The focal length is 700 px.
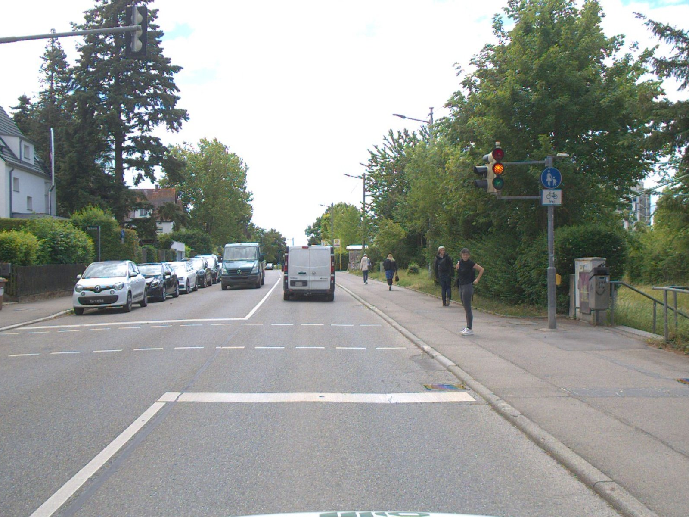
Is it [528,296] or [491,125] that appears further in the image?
[528,296]

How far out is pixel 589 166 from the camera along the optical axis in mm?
19304

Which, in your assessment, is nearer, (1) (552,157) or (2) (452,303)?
(1) (552,157)

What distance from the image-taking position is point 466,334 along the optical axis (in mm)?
13676

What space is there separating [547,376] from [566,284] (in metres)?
8.95

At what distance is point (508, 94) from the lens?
17689mm

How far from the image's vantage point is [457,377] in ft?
29.7

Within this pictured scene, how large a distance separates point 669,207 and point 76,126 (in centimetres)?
5039

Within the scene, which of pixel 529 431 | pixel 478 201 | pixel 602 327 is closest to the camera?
pixel 529 431

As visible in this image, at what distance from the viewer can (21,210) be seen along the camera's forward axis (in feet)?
144

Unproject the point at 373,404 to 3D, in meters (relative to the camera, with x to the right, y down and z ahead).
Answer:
(0.31, 1.47, 7.39)

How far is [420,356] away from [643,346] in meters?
3.75

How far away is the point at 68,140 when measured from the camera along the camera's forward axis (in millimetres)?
51453

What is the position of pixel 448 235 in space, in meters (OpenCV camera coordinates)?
(4.30, -0.92, 28.93)

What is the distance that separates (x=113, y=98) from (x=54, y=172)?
6508 millimetres

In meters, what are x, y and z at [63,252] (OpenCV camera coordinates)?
(-11.50, -0.25, 28.39)

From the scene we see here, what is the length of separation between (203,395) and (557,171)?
12.8m

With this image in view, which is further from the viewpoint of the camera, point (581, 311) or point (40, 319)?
point (40, 319)

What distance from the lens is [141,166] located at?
53843 mm

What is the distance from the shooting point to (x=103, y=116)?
5329 centimetres

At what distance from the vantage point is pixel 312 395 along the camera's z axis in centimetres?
782

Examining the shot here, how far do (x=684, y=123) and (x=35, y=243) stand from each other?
22.0m

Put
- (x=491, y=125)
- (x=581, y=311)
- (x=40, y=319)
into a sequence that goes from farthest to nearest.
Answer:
(x=40, y=319) → (x=491, y=125) → (x=581, y=311)
